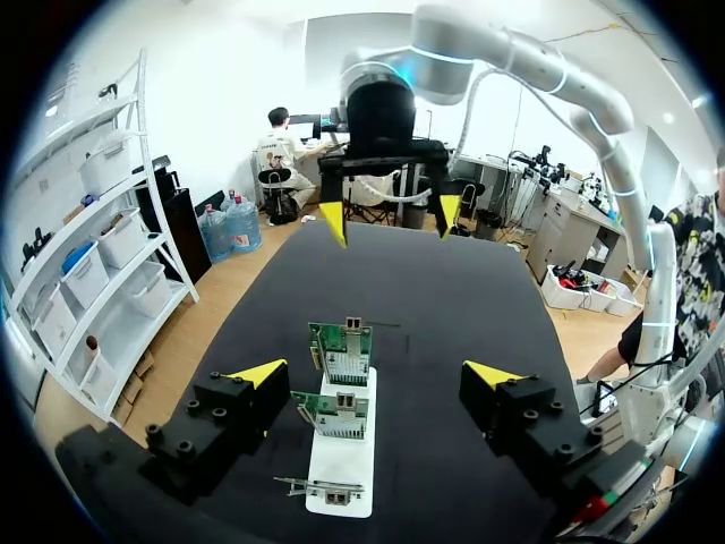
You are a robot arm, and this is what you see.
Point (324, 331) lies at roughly 0.24 m from the camera.
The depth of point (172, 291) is 1.20 m.
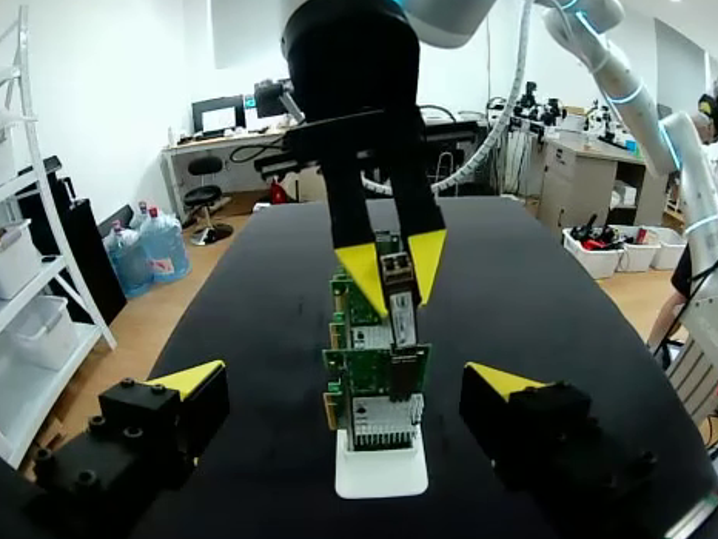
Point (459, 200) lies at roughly 0.79 m from the camera.
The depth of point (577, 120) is 2.04 m.
